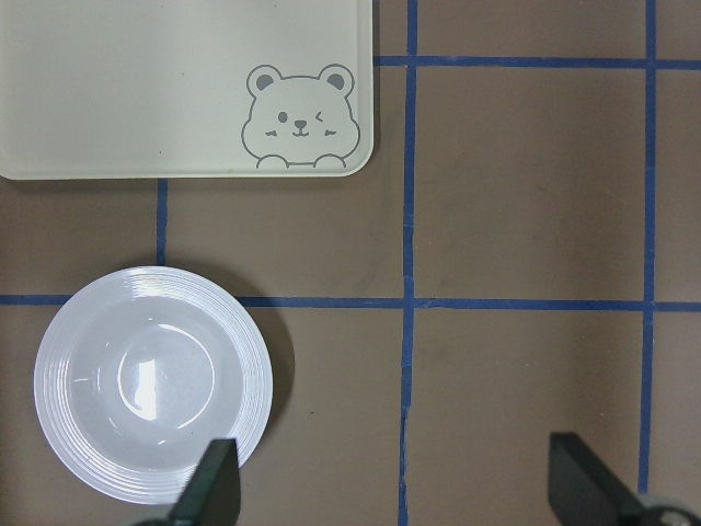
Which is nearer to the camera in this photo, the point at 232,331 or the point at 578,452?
the point at 578,452

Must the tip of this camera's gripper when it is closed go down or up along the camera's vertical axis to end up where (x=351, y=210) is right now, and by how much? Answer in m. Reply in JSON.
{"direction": "up", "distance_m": 0.109}

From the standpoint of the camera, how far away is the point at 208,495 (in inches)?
4.60

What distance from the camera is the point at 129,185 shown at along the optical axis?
1.650 ft

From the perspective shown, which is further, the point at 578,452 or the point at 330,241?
the point at 330,241

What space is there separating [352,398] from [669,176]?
15.09 inches

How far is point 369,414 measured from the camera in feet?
1.663

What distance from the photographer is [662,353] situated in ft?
1.658

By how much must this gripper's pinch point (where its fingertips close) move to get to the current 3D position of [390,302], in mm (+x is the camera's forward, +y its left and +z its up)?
(345, -26, 18)

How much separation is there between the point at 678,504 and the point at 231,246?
20.36 inches

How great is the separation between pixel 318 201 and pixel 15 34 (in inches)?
13.42

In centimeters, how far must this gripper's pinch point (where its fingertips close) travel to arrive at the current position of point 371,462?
37.6

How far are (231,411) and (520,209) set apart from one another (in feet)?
1.126

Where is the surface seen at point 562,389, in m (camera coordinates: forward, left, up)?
(0.506, -0.208, -0.126)

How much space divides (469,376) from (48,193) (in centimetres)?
45.5

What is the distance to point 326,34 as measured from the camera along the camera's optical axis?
49.9cm

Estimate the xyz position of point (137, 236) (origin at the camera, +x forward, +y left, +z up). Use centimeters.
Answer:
(50.4, 21.3, 2.7)

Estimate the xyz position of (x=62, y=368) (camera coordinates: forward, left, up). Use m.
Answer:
(0.479, 0.273, -0.100)

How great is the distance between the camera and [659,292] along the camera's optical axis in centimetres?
50.4

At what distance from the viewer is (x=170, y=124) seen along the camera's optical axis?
0.500 m

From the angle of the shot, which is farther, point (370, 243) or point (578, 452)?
point (370, 243)

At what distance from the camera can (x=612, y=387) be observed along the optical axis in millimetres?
506

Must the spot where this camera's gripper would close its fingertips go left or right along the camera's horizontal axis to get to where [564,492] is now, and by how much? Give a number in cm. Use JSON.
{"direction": "right", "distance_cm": 4.5}

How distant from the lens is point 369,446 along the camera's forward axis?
0.508 meters

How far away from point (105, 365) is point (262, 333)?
0.153 meters
